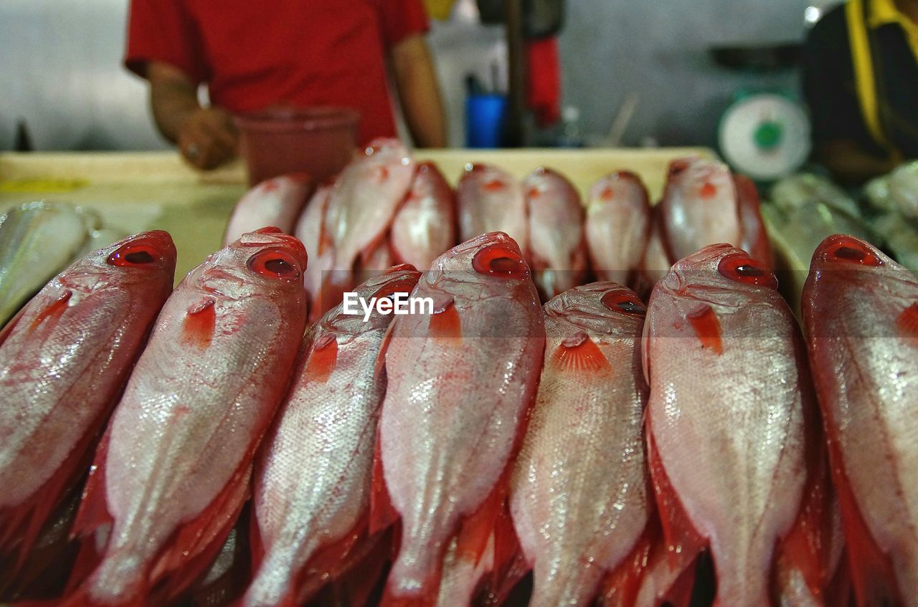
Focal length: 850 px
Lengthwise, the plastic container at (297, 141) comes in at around six inches.
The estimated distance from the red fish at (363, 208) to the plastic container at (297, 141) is eight inches.
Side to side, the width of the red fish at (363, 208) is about three inches.
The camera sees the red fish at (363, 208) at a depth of forty inches.
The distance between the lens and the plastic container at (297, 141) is forty-six inches.
